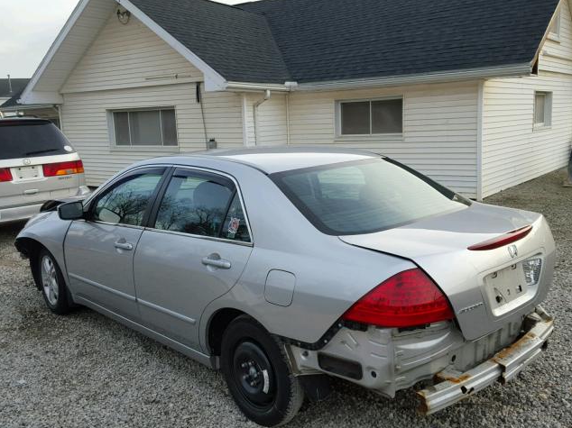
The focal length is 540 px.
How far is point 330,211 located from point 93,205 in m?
2.33

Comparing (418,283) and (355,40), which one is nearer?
(418,283)

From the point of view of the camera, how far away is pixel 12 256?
780 cm

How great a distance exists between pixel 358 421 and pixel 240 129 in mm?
8774

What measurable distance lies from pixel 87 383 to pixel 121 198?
1.41 m

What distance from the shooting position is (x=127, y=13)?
12.5m

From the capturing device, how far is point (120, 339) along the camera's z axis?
4634mm

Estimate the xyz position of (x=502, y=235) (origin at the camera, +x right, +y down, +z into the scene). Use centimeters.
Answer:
(118, 12, 296)

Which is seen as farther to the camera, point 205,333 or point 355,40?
point 355,40

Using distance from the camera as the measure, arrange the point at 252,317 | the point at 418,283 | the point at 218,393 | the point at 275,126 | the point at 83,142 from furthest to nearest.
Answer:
the point at 83,142
the point at 275,126
the point at 218,393
the point at 252,317
the point at 418,283

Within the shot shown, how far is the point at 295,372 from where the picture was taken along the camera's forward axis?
2.92m

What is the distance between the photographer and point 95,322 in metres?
5.07

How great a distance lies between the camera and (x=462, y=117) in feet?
33.6

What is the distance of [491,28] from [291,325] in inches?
371

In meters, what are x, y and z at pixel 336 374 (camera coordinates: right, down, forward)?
(0.25, 0.80, 2.70)

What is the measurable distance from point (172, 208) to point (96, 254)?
0.99 metres

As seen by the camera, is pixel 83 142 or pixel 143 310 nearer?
pixel 143 310

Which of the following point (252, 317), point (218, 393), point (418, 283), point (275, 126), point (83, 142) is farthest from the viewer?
point (83, 142)

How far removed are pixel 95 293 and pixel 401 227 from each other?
2705mm

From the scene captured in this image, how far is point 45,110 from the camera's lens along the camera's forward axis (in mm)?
16435

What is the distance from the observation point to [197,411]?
3450 millimetres

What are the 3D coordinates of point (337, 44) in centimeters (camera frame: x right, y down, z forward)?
(118, -385, 1231)

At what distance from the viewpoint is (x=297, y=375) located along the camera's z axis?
2915mm
